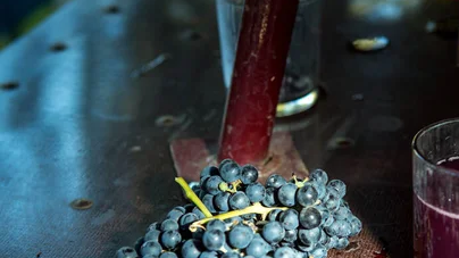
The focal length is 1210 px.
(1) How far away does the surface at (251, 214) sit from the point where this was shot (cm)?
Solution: 65.4 centimetres.
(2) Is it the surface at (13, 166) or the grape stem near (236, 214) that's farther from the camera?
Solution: The surface at (13, 166).
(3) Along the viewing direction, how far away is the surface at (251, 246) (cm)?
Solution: 61.9 centimetres.
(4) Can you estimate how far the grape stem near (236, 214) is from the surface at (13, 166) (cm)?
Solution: 26.0 centimetres.
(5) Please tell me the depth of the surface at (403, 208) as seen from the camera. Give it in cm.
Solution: 75.9 centimetres.
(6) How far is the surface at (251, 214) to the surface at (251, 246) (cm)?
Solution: 3.8 centimetres.
